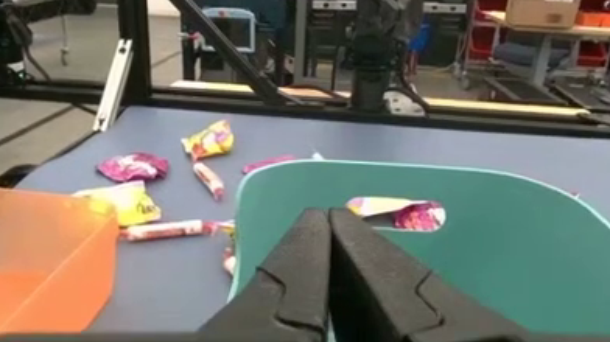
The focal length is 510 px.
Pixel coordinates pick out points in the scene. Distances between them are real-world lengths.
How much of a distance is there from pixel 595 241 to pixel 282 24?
8.344 ft

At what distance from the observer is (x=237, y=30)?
2638 millimetres

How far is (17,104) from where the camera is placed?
3359 mm

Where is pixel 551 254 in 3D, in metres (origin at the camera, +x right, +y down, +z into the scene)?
(0.133, 0.045, 0.281)

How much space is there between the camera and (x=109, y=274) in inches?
13.96

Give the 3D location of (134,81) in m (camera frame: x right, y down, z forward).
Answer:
(-0.262, -0.138, 0.757)

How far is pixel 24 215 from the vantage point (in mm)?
363

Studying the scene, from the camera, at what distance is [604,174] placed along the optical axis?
0.607 metres

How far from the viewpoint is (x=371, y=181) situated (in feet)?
0.998

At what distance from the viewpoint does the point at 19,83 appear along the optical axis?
801 millimetres

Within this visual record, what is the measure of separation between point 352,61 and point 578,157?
32.0cm

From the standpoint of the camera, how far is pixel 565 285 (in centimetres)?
27.0

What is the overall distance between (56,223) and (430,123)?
530 millimetres

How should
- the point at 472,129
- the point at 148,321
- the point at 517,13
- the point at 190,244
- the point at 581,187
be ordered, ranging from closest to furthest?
the point at 148,321
the point at 190,244
the point at 581,187
the point at 472,129
the point at 517,13

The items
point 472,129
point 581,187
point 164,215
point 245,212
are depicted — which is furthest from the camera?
point 472,129

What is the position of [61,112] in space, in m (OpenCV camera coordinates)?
(-1.637, -0.392, 3.290)

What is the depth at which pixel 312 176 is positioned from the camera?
30.3 centimetres

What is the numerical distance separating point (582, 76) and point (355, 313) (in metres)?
4.492

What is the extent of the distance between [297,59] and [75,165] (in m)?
2.307

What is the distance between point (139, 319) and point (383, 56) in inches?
19.67

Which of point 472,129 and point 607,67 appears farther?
point 607,67

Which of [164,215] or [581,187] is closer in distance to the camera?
[164,215]

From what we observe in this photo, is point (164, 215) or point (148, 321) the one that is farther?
point (164, 215)
